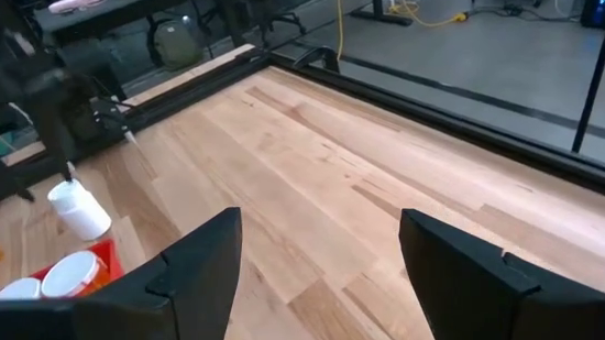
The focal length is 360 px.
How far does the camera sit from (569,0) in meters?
2.81

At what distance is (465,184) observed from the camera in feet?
1.21

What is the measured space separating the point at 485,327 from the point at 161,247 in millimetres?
387

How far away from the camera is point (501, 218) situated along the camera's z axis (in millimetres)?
329

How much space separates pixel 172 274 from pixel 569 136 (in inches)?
80.75

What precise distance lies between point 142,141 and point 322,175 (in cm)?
35.1

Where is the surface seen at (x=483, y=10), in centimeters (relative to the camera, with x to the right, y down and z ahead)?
(154.6, -136.4, 302.4)

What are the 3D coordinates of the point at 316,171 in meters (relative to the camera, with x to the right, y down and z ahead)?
(0.017, 0.001, 0.441)

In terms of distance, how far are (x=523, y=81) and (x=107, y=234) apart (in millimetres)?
2348

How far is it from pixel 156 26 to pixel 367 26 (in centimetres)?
206.8

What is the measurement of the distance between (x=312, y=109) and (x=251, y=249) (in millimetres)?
268

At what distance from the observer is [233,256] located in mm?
94

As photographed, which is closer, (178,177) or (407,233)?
(407,233)

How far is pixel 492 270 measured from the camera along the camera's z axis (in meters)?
0.07

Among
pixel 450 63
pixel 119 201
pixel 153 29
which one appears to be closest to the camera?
pixel 119 201

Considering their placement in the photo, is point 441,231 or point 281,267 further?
point 281,267

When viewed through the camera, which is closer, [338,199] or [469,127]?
[338,199]

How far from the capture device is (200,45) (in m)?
3.49

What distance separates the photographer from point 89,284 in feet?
0.95

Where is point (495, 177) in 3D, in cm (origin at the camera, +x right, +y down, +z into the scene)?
(19.7, 0.8, 36.7)

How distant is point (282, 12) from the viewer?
3.56 metres

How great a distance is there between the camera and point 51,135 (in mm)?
280

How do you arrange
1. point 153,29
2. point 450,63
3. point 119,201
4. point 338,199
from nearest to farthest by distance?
point 338,199, point 119,201, point 450,63, point 153,29
